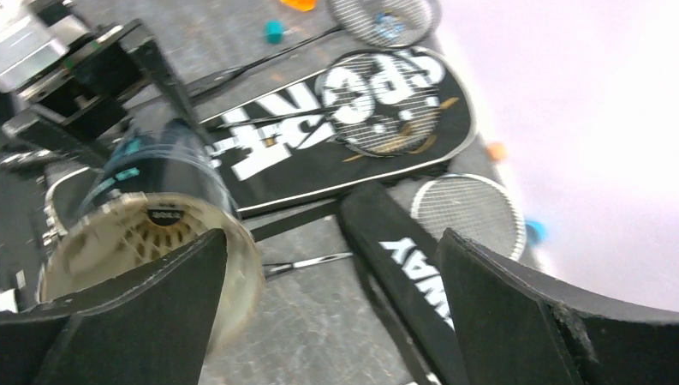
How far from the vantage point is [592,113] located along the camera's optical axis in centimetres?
57.6

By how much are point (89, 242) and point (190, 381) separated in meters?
0.058

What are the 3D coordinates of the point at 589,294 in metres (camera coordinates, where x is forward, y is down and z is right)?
(0.084, 0.023, 0.057)

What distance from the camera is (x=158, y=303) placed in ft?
0.300

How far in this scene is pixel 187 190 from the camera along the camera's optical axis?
134mm

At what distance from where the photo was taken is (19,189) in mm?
425

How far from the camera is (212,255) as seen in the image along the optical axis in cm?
13.1

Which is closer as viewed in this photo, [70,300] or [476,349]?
[70,300]

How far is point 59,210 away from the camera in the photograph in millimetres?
422

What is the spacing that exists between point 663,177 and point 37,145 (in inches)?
28.10

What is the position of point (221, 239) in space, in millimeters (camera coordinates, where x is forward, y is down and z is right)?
(139, 18, -44)

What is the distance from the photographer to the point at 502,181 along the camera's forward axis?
0.725m

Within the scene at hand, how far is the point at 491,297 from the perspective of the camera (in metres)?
0.099

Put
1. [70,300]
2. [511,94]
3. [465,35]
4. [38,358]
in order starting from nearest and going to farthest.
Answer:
[38,358] → [70,300] → [511,94] → [465,35]

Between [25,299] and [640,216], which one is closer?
[25,299]

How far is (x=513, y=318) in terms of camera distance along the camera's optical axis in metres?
0.087

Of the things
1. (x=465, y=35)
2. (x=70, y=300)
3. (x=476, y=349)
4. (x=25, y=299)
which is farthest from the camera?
(x=465, y=35)

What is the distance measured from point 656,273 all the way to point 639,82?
28.0 centimetres

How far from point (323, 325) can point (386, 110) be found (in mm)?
372

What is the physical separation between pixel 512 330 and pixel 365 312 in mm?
476

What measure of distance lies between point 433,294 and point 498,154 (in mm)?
327

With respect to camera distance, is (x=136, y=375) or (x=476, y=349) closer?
(x=136, y=375)

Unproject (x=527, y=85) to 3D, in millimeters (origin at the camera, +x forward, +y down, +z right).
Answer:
(656, -190, 332)
